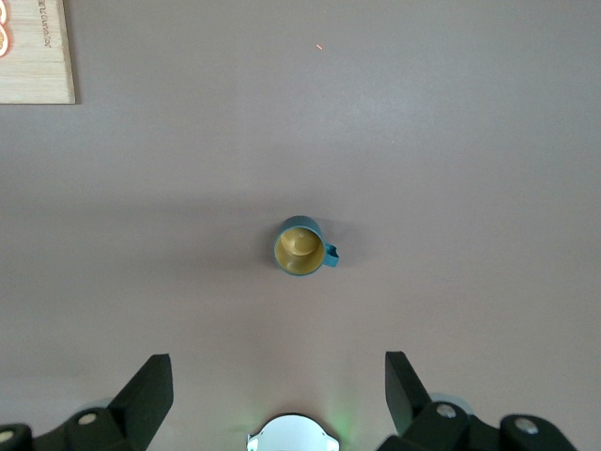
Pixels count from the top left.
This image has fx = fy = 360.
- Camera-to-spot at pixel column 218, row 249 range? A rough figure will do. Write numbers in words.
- sixty-seven centimetres
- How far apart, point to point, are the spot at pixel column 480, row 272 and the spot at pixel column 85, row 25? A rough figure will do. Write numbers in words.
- eighty centimetres
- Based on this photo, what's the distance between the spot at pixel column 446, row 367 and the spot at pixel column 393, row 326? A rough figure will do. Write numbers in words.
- fourteen centimetres
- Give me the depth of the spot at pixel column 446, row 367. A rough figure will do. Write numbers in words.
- seventy-one centimetres
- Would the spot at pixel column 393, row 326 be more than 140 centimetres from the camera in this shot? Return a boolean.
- false
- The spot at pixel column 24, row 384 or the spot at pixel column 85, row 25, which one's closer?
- the spot at pixel column 85, row 25
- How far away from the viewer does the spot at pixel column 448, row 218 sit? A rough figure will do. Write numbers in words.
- sixty-four centimetres
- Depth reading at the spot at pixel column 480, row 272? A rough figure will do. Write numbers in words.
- sixty-six centimetres
